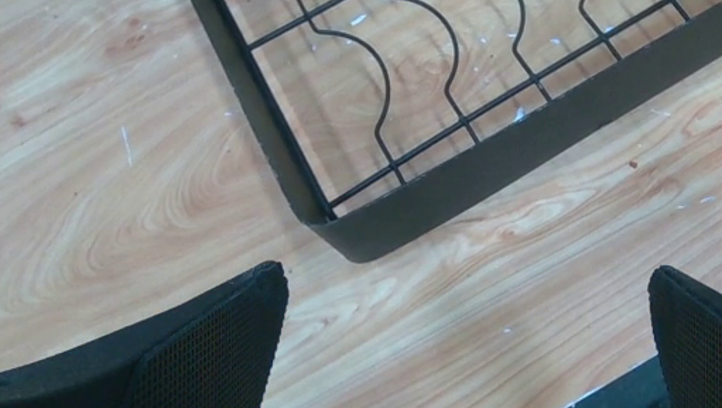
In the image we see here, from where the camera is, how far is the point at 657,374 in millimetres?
231

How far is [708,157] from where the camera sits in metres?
0.246

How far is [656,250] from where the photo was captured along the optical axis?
24.1 centimetres

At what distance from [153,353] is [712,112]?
0.826 feet

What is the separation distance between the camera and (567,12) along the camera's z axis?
11.25 inches

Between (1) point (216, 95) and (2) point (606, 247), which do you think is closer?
(2) point (606, 247)

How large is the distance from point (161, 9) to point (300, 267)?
0.170 m

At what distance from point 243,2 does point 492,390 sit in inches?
9.27

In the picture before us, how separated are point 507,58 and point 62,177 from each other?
0.753 feet

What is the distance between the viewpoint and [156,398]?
0.095 meters

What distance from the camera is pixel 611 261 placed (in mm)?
245

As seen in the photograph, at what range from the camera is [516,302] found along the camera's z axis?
251mm

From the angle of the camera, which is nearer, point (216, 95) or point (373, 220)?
point (373, 220)

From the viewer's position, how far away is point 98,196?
1.062 feet

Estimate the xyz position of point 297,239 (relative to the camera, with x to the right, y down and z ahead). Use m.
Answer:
(-0.028, 0.016, 0.288)

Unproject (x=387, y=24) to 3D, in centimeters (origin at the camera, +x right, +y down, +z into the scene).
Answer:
(1.4, -9.1, 31.0)

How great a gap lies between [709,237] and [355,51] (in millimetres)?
189

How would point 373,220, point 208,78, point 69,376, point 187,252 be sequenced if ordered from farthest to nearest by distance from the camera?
point 208,78
point 187,252
point 373,220
point 69,376

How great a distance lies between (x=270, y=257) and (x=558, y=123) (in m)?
0.143

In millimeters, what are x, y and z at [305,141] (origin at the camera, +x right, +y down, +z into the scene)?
(-25, -30, 302)

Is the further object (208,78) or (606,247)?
(208,78)

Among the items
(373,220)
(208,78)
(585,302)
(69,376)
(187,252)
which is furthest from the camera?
(208,78)

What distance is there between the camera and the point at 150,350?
0.316 ft
